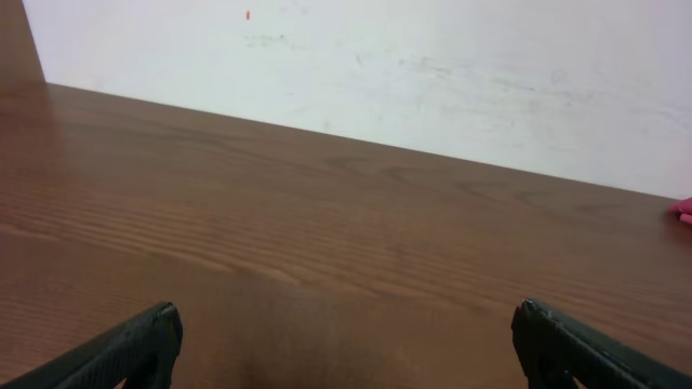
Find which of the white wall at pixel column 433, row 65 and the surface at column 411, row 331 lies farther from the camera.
The white wall at pixel column 433, row 65.

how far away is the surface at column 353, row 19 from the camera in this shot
~49.5 centimeters.

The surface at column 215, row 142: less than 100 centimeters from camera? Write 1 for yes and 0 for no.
1

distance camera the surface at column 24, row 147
~43.1 centimeters.

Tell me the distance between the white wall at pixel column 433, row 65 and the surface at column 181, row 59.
~38.8 centimeters.

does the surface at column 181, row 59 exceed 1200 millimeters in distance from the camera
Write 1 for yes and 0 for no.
0

